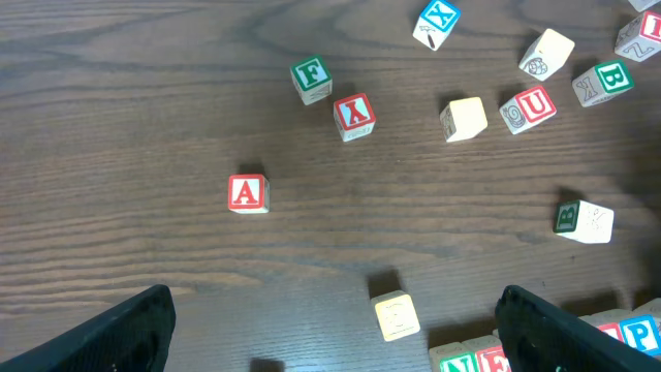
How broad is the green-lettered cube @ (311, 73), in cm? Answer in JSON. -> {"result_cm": 3.4}
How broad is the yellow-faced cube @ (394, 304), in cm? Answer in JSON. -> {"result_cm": 3.0}
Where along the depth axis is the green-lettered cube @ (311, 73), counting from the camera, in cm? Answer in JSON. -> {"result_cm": 31.0}
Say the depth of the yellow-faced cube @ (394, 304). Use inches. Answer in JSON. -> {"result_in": 10.7}
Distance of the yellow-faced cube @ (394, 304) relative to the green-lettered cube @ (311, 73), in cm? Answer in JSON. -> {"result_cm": 21.5}
